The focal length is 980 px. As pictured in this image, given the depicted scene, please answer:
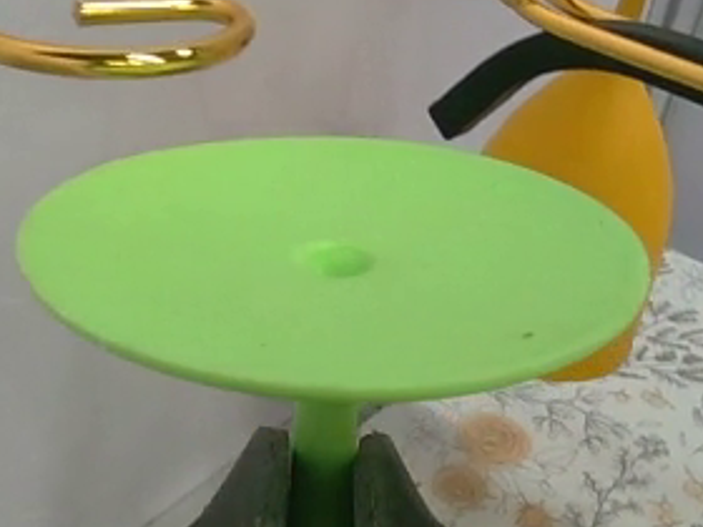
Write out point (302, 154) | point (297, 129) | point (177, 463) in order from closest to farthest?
point (302, 154)
point (297, 129)
point (177, 463)

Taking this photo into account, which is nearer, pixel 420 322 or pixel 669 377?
pixel 420 322

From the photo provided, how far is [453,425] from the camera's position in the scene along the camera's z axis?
1.670 feet

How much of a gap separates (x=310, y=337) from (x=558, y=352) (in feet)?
0.081

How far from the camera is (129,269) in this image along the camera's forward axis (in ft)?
0.362

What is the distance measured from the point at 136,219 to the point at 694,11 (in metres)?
0.633

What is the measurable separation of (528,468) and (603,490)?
0.126ft

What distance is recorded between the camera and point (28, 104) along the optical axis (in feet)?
0.936

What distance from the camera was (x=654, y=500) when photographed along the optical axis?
48.1 cm

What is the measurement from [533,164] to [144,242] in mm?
241

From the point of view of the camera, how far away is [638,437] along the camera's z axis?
518mm

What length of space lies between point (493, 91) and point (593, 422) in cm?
32.7

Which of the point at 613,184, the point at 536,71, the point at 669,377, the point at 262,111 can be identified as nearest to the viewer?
the point at 536,71

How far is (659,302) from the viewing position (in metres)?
0.630

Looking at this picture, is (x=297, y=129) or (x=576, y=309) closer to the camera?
(x=576, y=309)

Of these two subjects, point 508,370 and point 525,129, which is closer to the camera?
point 508,370

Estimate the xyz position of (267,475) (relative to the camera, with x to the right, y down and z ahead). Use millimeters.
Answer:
(-11, 27, 121)

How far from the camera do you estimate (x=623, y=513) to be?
1.547 ft

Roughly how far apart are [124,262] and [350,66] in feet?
1.029

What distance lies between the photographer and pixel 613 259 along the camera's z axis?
0.376 feet

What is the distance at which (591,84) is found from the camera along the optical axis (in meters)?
0.337

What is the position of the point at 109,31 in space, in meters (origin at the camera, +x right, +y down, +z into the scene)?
(-0.073, -0.069, 0.296)

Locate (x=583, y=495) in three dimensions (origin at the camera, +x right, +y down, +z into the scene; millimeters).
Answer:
(115, 115, 478)
